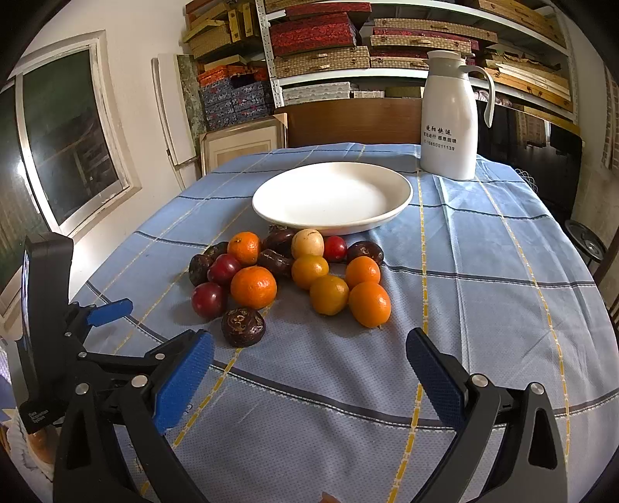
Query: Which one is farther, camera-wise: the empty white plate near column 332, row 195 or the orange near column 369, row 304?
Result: Looks like the empty white plate.
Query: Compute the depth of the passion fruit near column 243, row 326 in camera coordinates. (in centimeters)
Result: Depth: 19.9 cm.
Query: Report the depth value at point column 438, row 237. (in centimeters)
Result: Its depth is about 29.1 cm.
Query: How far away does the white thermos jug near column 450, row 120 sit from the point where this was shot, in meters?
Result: About 0.363 m.
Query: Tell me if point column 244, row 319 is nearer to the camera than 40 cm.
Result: yes
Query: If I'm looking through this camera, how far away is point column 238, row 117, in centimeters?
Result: Its depth is about 134.3 cm.
